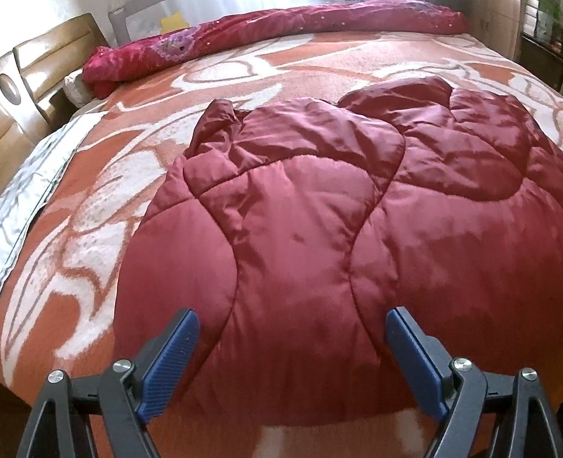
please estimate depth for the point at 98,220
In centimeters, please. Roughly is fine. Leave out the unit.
36
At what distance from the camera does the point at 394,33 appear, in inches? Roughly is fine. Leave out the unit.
31
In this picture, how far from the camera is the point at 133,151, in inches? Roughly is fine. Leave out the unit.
19
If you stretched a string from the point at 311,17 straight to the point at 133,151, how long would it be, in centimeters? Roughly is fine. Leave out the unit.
87
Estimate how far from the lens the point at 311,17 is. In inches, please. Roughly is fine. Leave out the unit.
32
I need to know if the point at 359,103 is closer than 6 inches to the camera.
no
